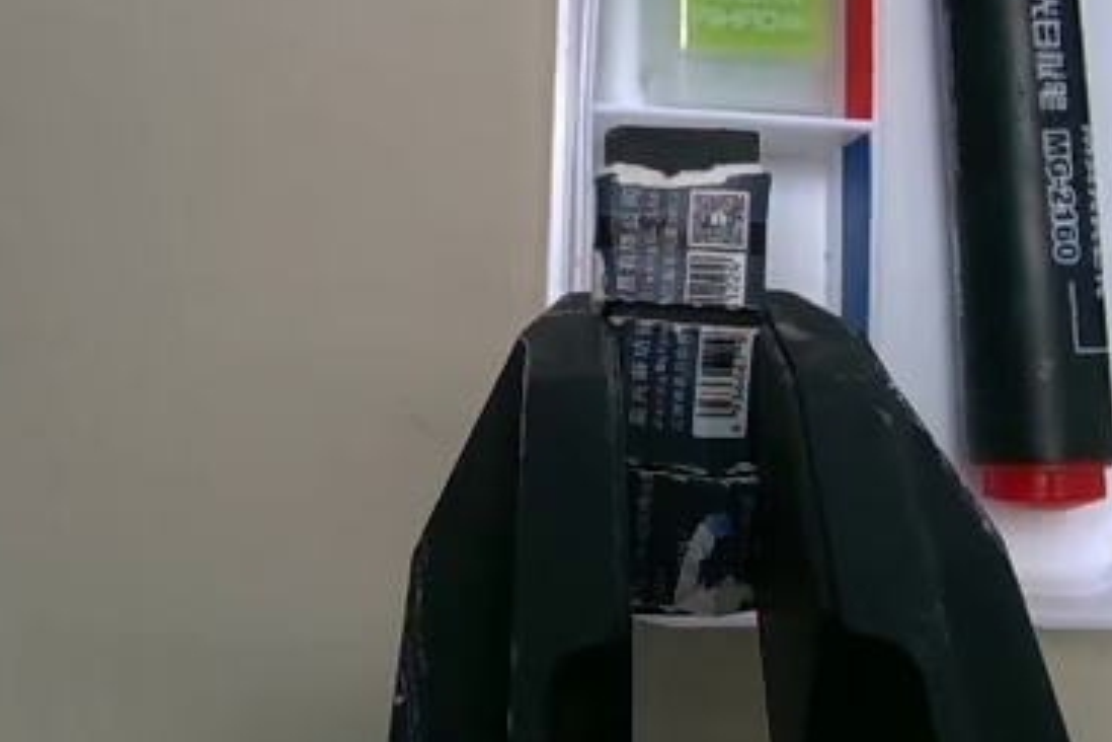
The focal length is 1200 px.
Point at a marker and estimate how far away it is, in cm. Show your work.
Position in the image: (1040, 427)
Opposite edges: (948, 52), (1078, 42)
Apparent size = sqrt((1078 - 948)^2 + (52 - 42)^2) = 130 px
True size ≈ 1.6 cm
Depth = focal length * true size / apparent size = 1200 * 1.6 / 130 = 14.8 cm
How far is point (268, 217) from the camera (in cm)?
15.3
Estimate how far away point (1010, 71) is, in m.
0.155
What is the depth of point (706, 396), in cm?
11.4
